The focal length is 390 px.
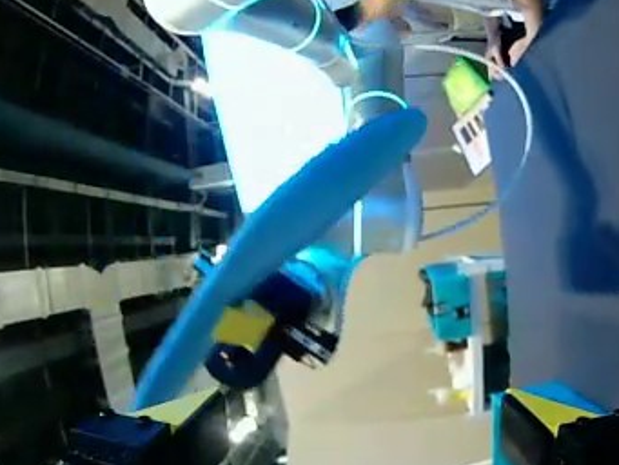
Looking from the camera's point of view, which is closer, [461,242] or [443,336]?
[443,336]

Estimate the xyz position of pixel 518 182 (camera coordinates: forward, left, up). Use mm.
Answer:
(754, -457, 116)

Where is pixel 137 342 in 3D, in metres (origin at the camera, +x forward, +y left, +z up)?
(4.999, 2.534, -1.527)

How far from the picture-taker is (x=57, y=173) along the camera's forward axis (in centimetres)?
402.0

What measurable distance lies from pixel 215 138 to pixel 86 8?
3539 mm

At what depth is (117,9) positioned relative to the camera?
4.75 m

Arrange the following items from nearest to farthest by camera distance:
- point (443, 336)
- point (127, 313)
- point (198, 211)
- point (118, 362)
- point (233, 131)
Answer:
point (443, 336) < point (233, 131) < point (118, 362) < point (127, 313) < point (198, 211)

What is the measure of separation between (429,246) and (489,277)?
25.31 inches

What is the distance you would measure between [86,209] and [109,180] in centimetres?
60.0

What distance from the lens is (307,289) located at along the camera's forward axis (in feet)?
1.10

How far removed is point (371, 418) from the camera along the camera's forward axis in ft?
8.23

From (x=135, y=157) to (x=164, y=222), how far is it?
1194 mm

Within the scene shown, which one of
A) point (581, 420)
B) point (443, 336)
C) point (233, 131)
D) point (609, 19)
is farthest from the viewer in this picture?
point (233, 131)

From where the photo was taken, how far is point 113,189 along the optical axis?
4915 mm

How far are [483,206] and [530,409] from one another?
233.4 cm

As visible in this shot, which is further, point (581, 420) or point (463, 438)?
point (463, 438)

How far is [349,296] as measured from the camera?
2.38m

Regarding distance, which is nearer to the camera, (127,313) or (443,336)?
(443,336)

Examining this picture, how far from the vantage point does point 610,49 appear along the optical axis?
1.083ft

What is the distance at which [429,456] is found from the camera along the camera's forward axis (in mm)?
2199

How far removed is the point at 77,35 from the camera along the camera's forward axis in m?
4.17

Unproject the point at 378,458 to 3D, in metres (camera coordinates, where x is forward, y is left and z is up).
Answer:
(2.283, -0.430, -1.554)

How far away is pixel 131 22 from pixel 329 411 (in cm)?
615.8
